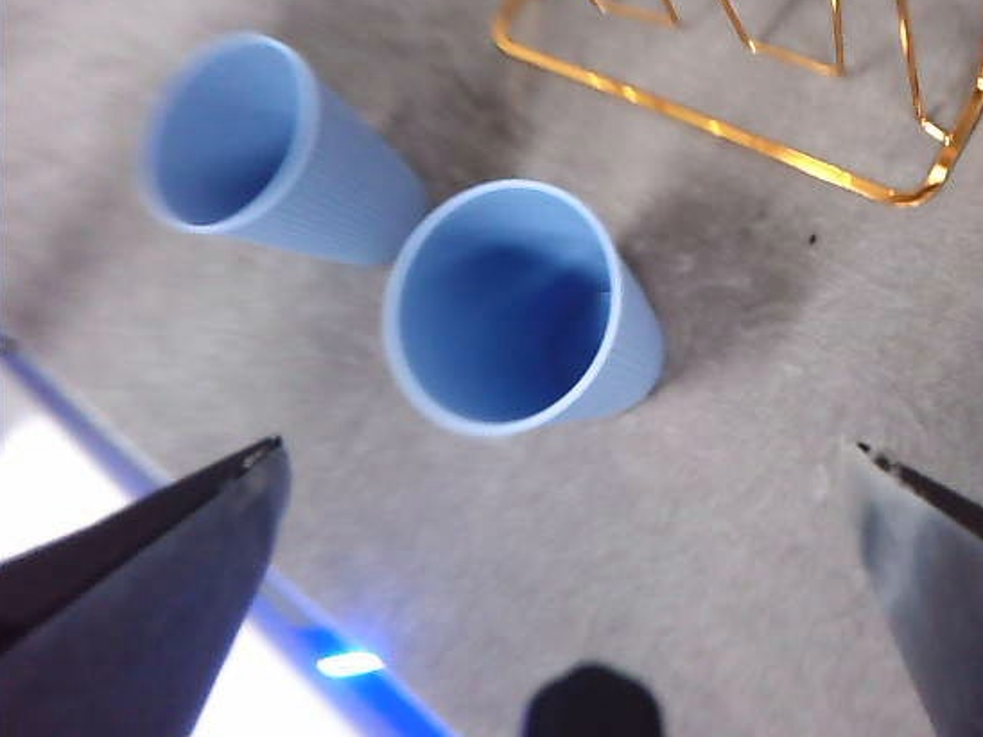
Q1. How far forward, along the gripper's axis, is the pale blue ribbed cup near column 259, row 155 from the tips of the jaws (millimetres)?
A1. 269

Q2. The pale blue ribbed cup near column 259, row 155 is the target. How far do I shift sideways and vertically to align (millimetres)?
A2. left 149; up 1

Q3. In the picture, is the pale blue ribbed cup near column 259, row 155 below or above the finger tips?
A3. above

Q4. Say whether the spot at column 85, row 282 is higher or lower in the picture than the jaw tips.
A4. higher

